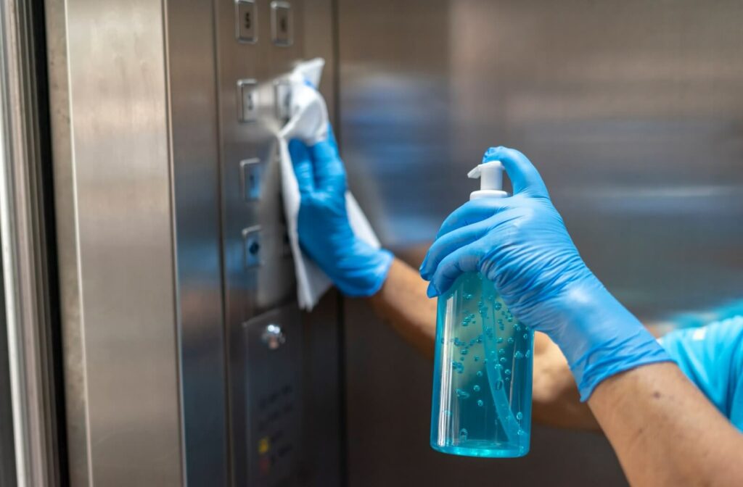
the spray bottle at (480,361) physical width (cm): 7
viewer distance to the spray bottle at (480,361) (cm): 90
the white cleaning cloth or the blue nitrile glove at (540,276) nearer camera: blue nitrile glove
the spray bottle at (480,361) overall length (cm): 22
